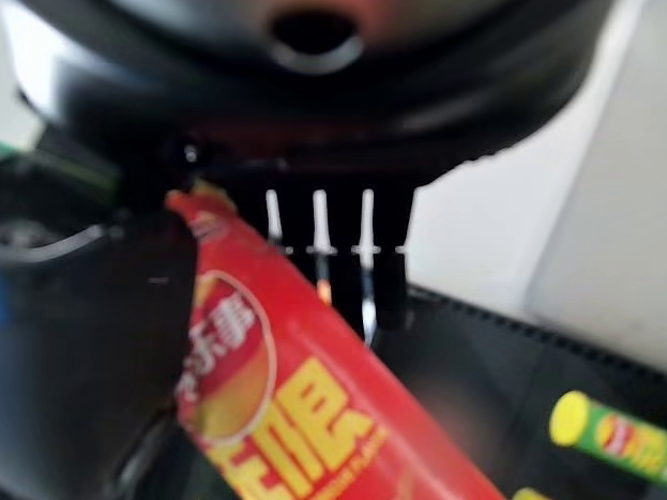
For pixel [136, 455] and pixel [48, 428], how much farther from the camera is the first? No need to be exact.

23 millimeters.

For pixel [503, 387] and pixel [282, 153], how much farther from the camera is the first? No need to be exact.

505 millimeters.

Pixel [339, 328] — depth? No need to be exact.

92 millimeters.

What depth does the camera see pixel [245, 359] at? No need to be exact.

83 millimeters.

What's the distance between pixel [136, 455] and pixel [245, 359]? No need to be exact.

36 millimeters.

